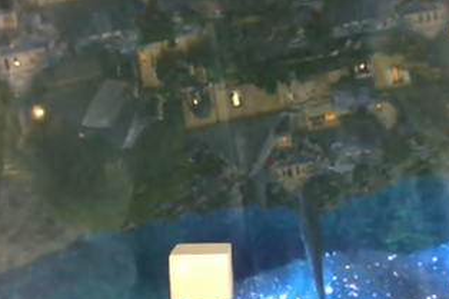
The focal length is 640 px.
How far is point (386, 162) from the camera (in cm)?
34.2
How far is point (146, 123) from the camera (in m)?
0.346
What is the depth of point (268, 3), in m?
0.341
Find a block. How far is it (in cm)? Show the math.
Pixel: (200, 269)
Opposite edges: (169, 278), (232, 278)
Size in the image = 232 − 169 = 63 px
Real size ≈ 3.1 cm
Depth = focal length × real size / size in the image = 640 × 3.1 / 63 = 31.5 cm
